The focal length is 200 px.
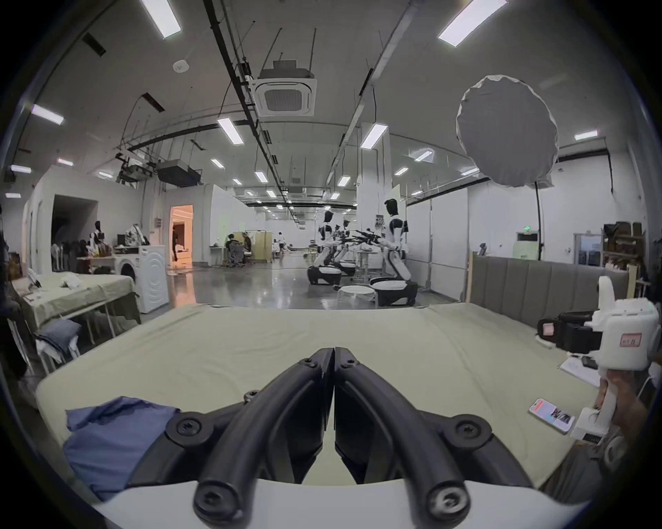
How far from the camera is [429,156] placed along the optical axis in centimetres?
707.3

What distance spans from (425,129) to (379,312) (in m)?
7.559

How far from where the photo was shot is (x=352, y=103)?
465.6 centimetres

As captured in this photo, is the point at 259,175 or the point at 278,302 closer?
the point at 278,302

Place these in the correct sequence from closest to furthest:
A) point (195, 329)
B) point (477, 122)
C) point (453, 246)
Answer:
point (195, 329) → point (477, 122) → point (453, 246)

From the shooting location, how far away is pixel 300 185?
28.921 feet

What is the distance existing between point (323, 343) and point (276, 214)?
8347 mm

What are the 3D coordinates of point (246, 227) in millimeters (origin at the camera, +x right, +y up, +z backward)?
(-3792, 1709, -8114)

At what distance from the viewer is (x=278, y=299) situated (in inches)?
122.12

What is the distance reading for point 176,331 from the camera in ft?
2.122

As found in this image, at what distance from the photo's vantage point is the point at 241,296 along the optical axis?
3.149 metres

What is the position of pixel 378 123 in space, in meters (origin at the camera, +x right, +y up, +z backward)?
(0.996, 3.002, -3.346)

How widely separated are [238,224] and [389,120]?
742.0 cm

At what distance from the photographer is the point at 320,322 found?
93.9 cm

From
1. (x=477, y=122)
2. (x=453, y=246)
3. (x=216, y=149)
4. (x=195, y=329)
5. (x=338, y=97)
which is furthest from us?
(x=216, y=149)

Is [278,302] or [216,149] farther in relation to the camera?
[216,149]

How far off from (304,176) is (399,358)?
9.390m

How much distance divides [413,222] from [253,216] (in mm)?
6802

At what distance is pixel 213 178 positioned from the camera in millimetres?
7612

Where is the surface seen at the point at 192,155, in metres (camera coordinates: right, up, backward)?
(-6.055, 4.818, -6.241)

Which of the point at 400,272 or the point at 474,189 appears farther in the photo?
the point at 474,189

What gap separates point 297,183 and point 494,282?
363.10 inches

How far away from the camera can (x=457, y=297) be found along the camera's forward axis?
2.649 metres
